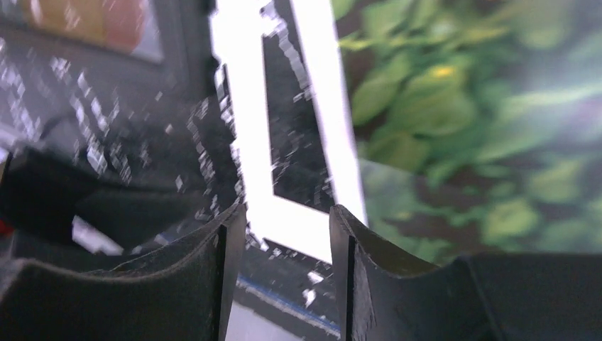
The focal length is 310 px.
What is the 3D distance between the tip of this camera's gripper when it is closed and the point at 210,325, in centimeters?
6.8

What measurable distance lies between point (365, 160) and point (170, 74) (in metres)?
0.153

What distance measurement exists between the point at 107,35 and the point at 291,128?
165 millimetres

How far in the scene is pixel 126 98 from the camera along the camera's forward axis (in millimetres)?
264

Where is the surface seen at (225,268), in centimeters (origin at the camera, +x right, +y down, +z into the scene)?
(-2.7, 3.3, 10.7)

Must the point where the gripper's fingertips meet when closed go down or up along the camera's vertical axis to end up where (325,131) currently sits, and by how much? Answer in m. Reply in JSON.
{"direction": "up", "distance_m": 0.043}

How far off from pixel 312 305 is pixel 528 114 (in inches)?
9.72

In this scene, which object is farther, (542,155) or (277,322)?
(277,322)

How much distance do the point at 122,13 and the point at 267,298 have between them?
287 millimetres

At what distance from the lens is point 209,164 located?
25.7cm

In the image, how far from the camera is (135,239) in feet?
0.784

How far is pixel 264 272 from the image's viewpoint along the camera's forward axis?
1.024 feet

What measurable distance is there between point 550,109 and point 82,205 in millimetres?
266

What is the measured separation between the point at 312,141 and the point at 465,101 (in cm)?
8.9

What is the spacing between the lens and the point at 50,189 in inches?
7.49

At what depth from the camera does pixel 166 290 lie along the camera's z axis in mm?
61

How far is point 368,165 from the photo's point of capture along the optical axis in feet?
0.602

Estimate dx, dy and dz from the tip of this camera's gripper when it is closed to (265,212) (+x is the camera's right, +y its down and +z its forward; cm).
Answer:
(-2.2, 1.4, 10.6)

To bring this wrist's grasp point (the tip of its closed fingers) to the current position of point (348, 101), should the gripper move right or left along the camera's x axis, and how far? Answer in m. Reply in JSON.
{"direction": "right", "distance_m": 0.033}

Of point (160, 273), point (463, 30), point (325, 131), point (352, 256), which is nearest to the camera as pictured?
point (160, 273)

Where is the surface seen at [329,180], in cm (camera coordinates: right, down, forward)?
(1.8, 0.5, 20.5)

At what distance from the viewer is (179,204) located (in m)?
0.244

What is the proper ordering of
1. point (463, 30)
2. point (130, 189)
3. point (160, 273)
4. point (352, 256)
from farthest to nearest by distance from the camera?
point (130, 189) → point (463, 30) → point (352, 256) → point (160, 273)

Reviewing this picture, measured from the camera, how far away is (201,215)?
0.305 m

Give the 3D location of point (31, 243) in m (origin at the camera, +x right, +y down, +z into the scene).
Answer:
(-0.131, 0.034, 0.148)

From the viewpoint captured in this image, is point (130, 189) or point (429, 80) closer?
point (429, 80)
